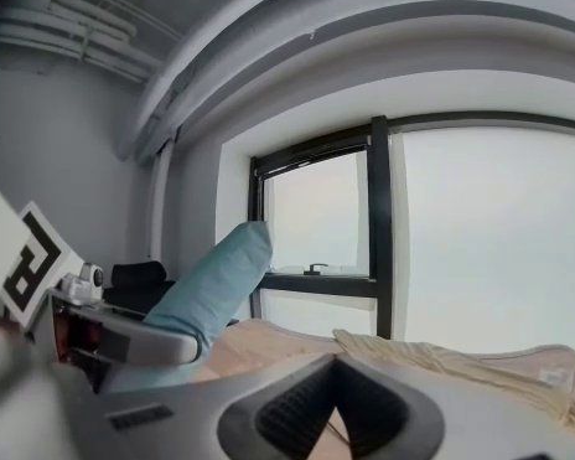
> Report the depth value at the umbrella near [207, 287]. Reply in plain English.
The umbrella near [207, 287] appears at a camera distance of 0.165m.
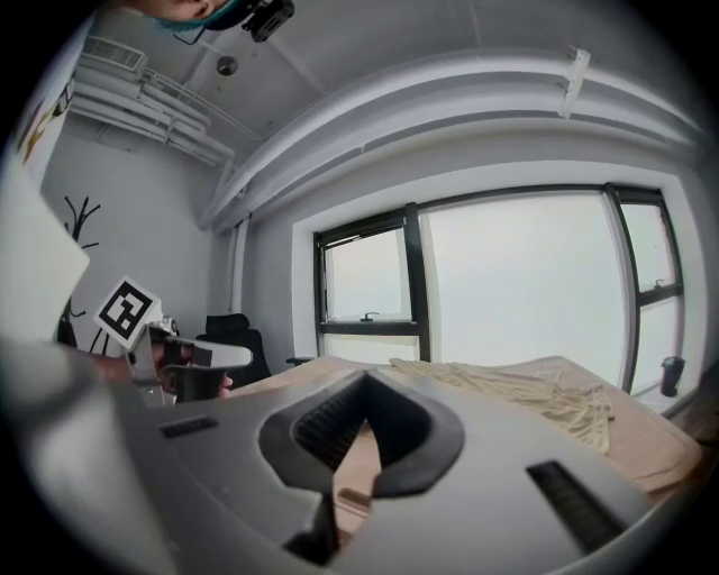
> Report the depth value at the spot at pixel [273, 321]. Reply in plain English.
The spot at pixel [273, 321] appears at a camera distance of 1.362m.
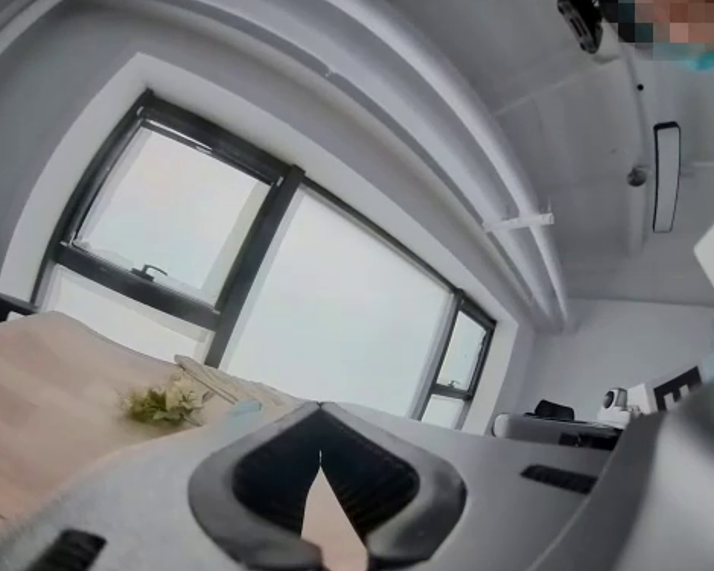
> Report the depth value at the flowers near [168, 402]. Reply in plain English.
The flowers near [168, 402] appears at a camera distance of 0.346m.
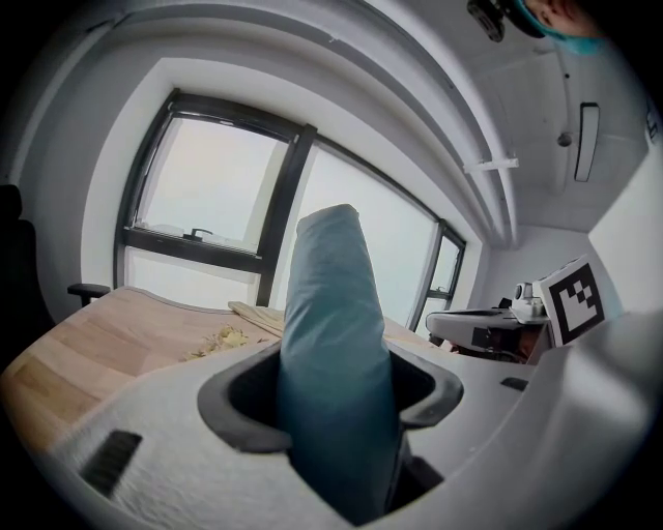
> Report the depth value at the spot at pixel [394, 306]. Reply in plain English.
The spot at pixel [394, 306] appears at a camera distance of 1.559m.
